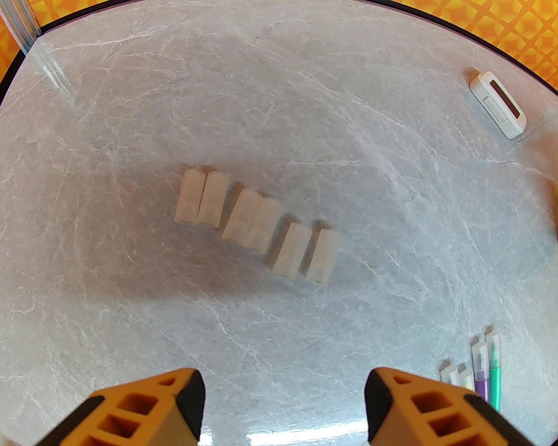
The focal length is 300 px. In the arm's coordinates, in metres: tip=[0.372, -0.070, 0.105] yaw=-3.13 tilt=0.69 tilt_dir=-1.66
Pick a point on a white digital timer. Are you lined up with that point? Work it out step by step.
White digital timer: at (487, 89)
Going straight down, the gripper lands at: (250, 335)
Offset right in the image ≈ 0.267 m
Offset up in the image ≈ 0.246 m
Image right, in the arm's axes = (cos(yaw), sin(yaw)) = (cos(-3.13), sin(-3.13)) = (-1.000, -0.012)
Image up, in the arm's axes = (-sin(yaw), cos(yaw)) = (0.012, -1.000)
Move = offset right × image right + offset up × image up = 0.267 × (-1.000, -0.012) + 0.246 × (0.012, -1.000) = (-0.264, -0.249) m
Goal = tip + move = (0.372, -0.070) + (-0.264, -0.249) = (0.108, -0.319) m
Length of the move = √((-0.264)² + (-0.249)²) = 0.363 m
Lined up (within 0.02 m)? 0.363 ≥ 0.02, so no
